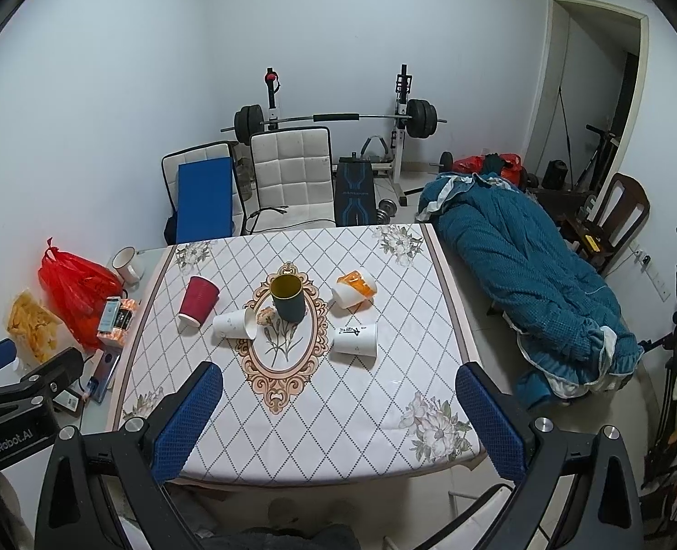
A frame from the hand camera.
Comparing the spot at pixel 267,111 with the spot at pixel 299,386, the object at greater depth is the spot at pixel 267,111.
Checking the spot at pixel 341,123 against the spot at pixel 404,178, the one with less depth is the spot at pixel 341,123.
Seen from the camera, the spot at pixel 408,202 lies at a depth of 2.30 meters.
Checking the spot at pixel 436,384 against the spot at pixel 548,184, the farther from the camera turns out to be the spot at pixel 548,184.
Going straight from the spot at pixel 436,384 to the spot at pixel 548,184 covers 3.38 meters.
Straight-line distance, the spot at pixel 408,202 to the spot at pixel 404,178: 0.43 meters.
